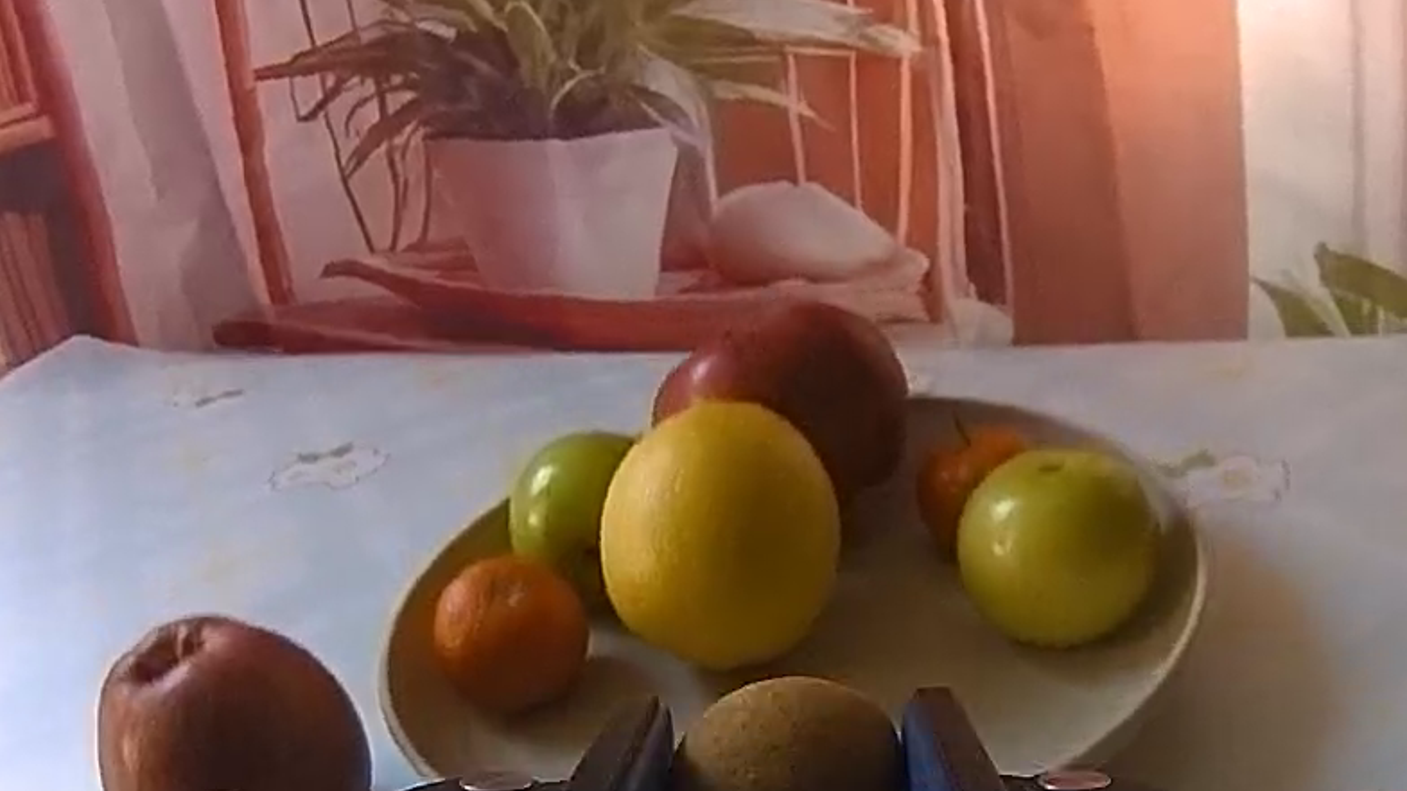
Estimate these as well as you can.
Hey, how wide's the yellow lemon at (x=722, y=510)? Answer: around 0.054 m
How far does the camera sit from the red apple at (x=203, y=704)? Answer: around 0.249 m
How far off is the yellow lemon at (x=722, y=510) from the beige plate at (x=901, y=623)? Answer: around 0.061 m
